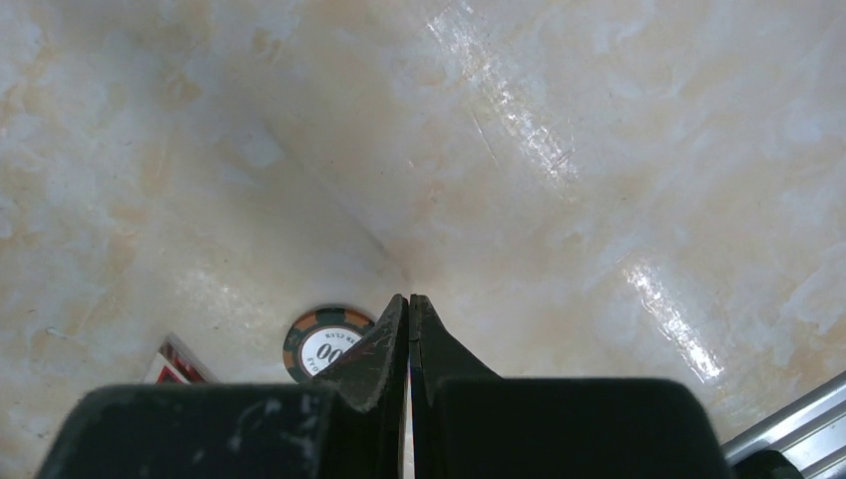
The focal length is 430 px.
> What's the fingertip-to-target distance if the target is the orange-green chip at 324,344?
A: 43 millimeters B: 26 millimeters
A
